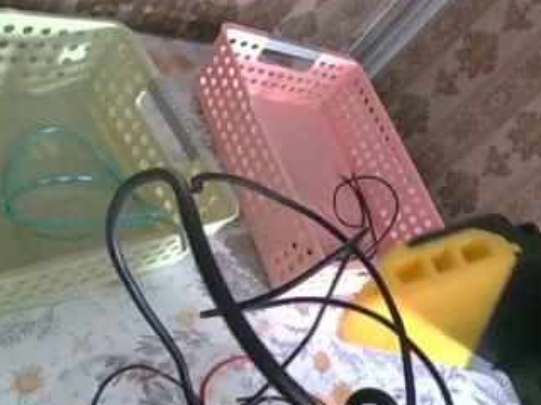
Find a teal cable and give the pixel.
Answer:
(46, 178)

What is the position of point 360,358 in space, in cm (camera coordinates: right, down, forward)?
(9.0, 15.6, 64.8)

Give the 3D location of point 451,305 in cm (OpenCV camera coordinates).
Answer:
(6.2, 3.6, 22.1)

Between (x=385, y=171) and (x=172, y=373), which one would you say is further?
(x=385, y=171)

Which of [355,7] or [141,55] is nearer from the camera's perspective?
[141,55]

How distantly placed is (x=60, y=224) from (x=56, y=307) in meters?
0.071

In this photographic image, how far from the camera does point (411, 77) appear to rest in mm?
974

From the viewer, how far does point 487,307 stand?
224mm

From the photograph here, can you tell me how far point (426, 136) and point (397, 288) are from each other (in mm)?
776

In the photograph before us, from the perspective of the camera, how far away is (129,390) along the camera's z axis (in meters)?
0.497

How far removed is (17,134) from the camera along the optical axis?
22.60 inches

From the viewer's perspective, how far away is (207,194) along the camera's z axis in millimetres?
560

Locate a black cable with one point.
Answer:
(112, 229)

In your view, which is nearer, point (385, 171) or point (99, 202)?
point (99, 202)

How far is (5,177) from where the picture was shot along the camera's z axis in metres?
0.542

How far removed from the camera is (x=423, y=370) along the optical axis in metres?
0.690

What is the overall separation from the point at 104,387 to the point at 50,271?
0.098 m

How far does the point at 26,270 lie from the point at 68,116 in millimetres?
234

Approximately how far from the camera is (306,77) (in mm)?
806
